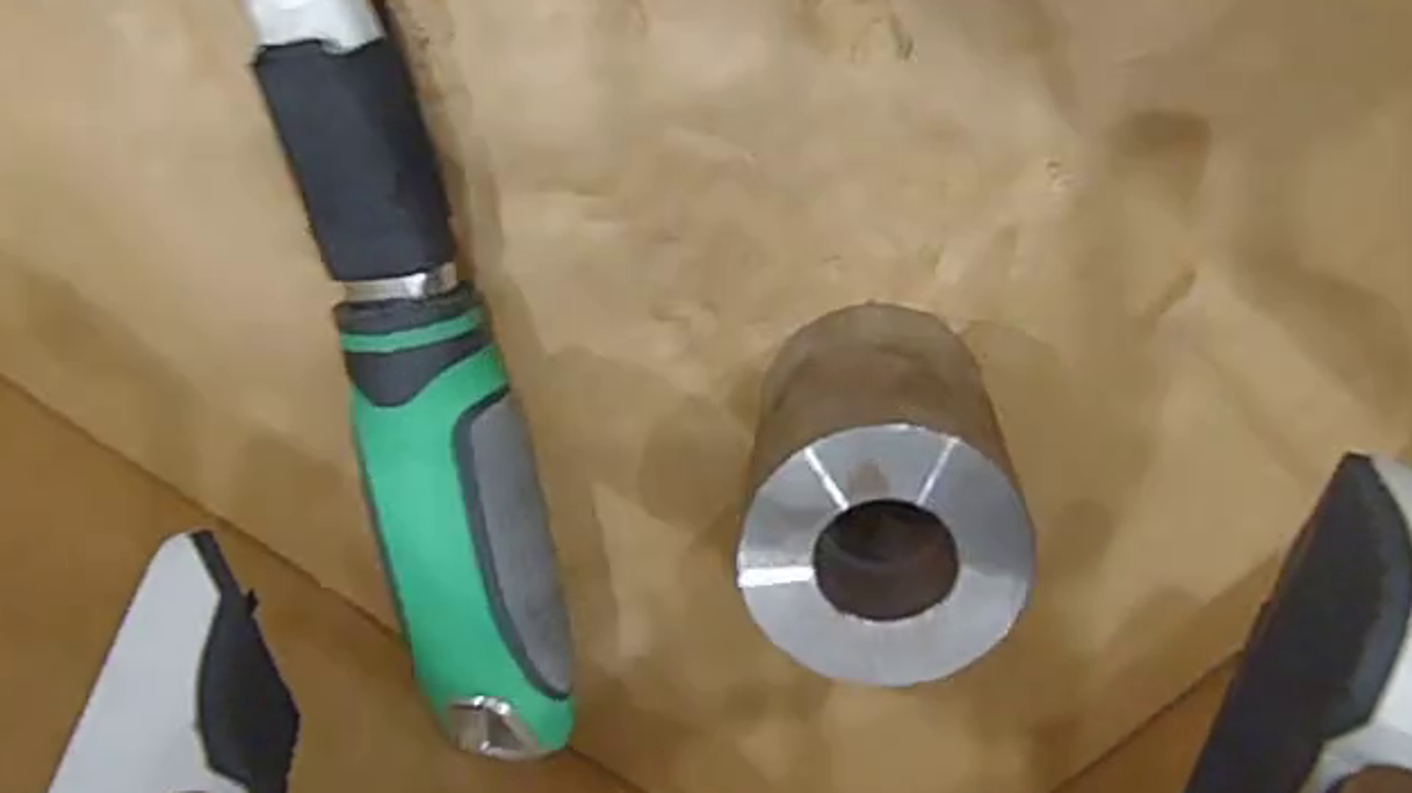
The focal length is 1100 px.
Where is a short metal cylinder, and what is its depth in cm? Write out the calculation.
Location: (891, 536)
Edge pixels: (749, 474), (1028, 518)
Size in pixels = √((1028 - 749)² + (518 - 474)²) = 282 px
Actual size ≈ 3.5 cm
Depth = focal length × actual size / size in pixels = 1100 × 3.5 / 282 = 13.7 cm
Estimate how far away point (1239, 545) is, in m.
0.193
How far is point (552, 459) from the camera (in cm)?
18.7
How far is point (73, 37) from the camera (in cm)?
15.9
